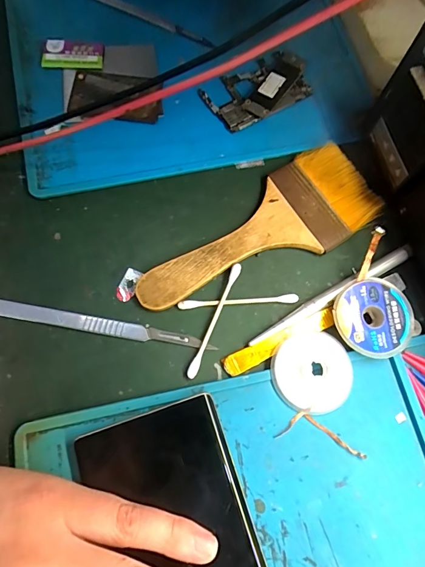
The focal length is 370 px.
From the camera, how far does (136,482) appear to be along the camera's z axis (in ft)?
0.577

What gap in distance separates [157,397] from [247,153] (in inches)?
6.60

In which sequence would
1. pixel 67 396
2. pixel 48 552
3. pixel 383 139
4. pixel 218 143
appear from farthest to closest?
pixel 218 143 > pixel 383 139 > pixel 67 396 > pixel 48 552

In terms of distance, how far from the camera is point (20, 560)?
0.448 feet

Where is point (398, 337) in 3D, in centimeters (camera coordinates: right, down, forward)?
(10.4, 3.0, 20.5)

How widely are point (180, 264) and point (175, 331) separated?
0.040 m

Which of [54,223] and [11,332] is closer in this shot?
[11,332]

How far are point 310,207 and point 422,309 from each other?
0.091 metres

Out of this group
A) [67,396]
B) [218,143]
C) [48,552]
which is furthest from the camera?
[218,143]

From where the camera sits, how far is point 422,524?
184 mm

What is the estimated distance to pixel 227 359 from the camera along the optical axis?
20.6cm

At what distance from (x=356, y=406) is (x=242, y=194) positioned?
14.5cm

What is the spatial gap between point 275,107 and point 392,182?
0.096 m

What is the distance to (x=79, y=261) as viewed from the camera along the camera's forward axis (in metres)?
0.221

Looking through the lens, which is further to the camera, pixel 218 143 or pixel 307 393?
pixel 218 143

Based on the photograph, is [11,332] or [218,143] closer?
[11,332]

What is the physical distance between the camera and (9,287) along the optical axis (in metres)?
0.212

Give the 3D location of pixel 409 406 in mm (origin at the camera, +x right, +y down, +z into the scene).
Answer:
(109, 68, 202)

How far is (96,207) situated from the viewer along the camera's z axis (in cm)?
23.1

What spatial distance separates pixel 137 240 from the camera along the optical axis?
22.8 cm

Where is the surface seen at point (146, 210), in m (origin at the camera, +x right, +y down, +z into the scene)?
(-0.042, -0.047, 0.234)

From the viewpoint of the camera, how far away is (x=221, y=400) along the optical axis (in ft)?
0.649

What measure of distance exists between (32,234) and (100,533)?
165mm
